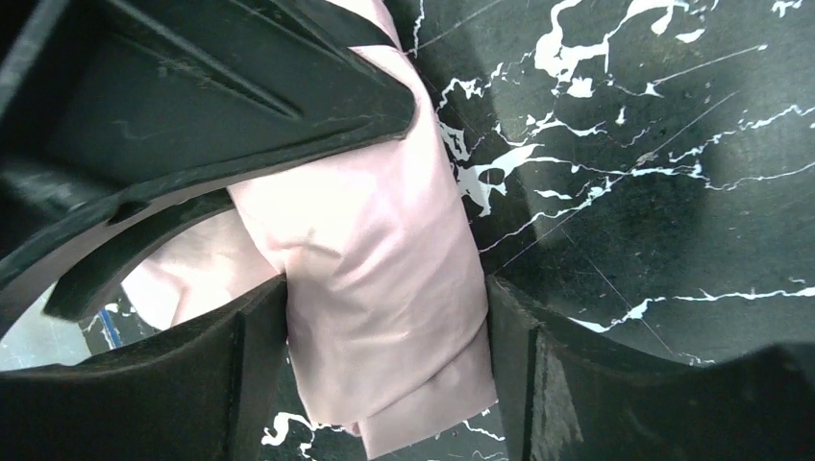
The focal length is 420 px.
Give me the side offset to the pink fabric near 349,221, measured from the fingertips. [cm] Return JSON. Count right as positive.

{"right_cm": -0.9}

